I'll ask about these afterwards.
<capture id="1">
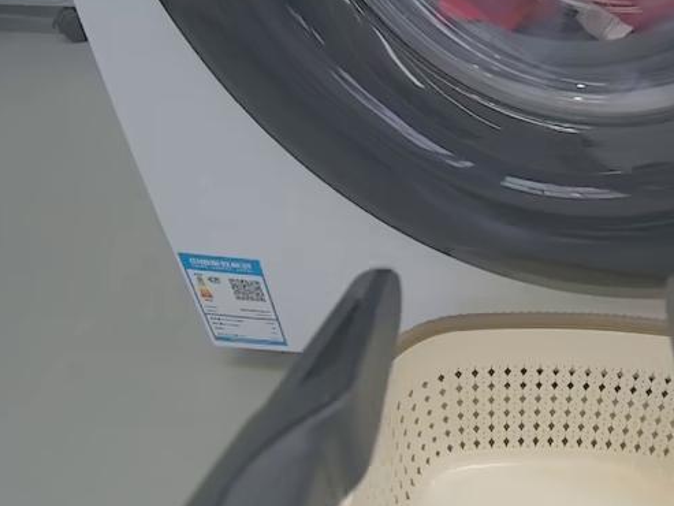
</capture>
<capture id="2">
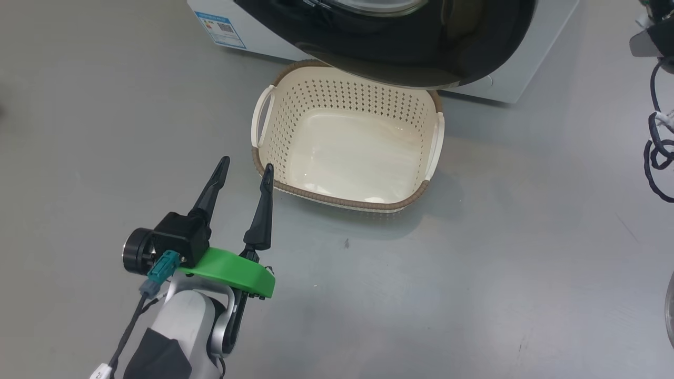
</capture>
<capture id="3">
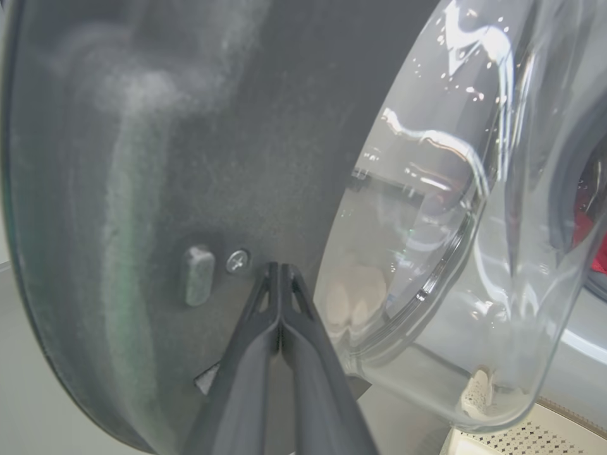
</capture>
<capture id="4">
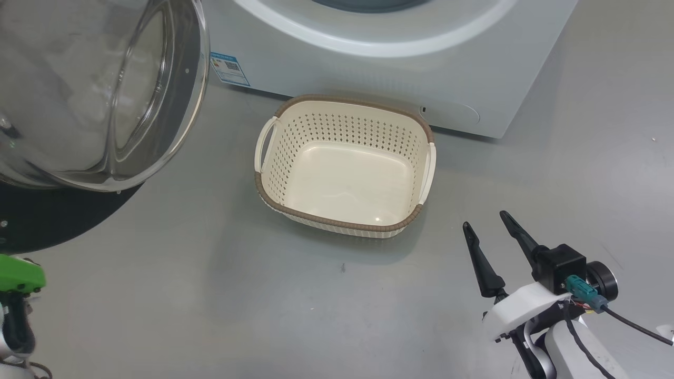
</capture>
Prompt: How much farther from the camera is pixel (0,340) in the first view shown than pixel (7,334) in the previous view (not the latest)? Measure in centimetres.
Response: 23.7 cm

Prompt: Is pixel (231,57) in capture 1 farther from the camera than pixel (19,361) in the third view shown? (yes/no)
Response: No

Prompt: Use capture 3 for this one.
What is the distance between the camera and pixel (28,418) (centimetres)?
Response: 42.1 cm

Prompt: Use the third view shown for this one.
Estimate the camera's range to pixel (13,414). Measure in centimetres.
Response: 42.0 cm

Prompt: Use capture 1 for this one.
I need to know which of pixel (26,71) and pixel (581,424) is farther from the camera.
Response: Pixel (26,71)

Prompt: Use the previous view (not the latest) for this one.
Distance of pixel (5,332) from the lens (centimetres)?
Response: 52.2 cm

